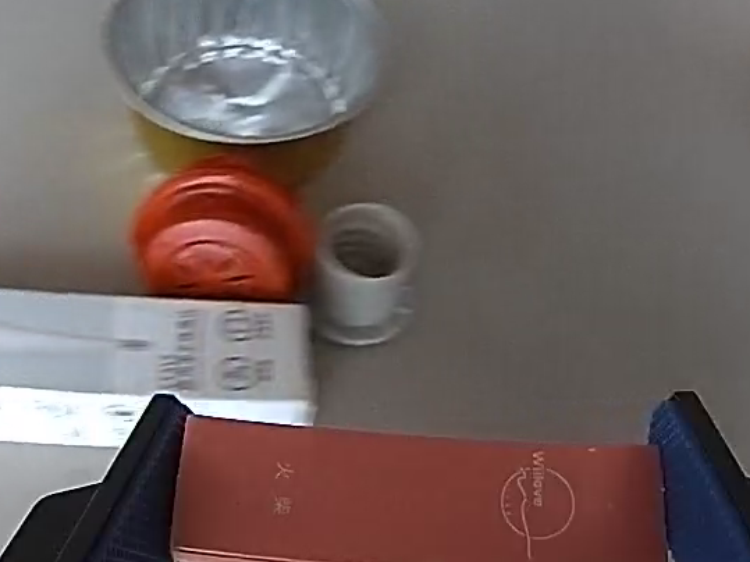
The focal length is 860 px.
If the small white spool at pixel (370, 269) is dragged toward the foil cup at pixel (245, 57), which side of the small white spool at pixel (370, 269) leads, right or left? left
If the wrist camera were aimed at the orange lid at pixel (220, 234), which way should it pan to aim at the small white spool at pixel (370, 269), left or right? right
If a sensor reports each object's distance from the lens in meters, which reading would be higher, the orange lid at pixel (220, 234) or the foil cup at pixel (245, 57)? the foil cup
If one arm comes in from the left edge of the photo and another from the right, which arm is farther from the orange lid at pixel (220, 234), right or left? right
